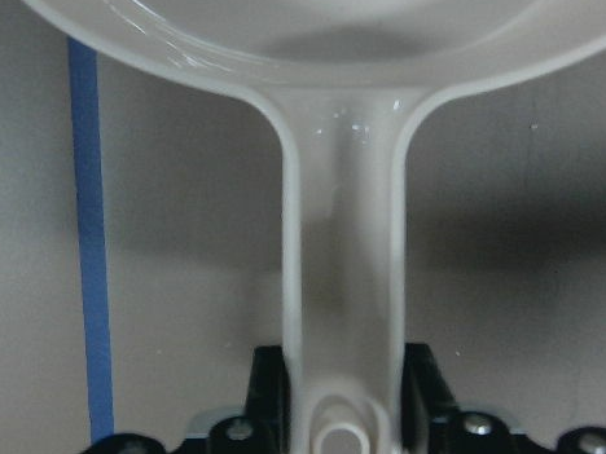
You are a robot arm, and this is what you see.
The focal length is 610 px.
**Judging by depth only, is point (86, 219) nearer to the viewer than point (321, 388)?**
No

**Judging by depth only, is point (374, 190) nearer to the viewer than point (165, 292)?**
Yes

